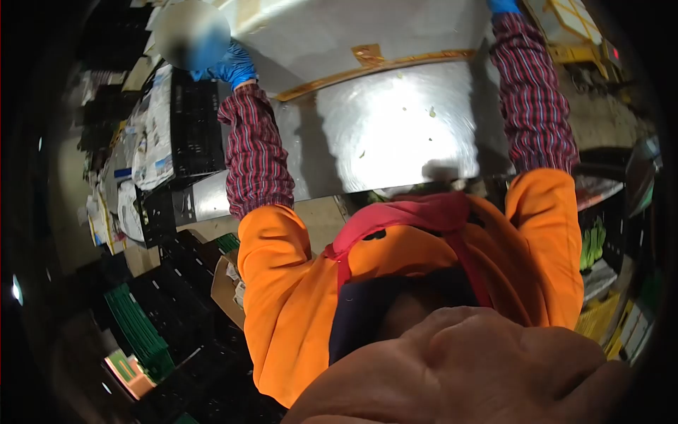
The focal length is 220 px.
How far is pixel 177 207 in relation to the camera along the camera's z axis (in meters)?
0.929

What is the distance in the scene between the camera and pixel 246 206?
0.965ft

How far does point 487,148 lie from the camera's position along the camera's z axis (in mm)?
453

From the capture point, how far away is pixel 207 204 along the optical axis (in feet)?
2.790

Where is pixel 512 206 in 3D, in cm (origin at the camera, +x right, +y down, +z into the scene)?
(22.3, -1.9, 21.2)

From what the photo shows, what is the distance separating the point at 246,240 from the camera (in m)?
0.259

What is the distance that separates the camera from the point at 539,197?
6.20 inches

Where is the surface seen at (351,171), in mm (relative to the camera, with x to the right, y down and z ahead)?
(37, -137, 582)

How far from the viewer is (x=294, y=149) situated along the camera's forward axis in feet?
2.038

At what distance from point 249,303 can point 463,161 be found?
0.547 meters

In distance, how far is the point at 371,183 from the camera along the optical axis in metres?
0.578

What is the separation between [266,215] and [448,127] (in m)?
0.473

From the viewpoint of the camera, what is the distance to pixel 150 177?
600 millimetres

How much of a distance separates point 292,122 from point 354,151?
219mm

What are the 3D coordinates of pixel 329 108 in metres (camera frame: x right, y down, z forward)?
(-0.026, -0.322, 0.557)

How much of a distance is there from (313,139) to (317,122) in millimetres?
53

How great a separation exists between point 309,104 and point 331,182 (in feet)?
0.829
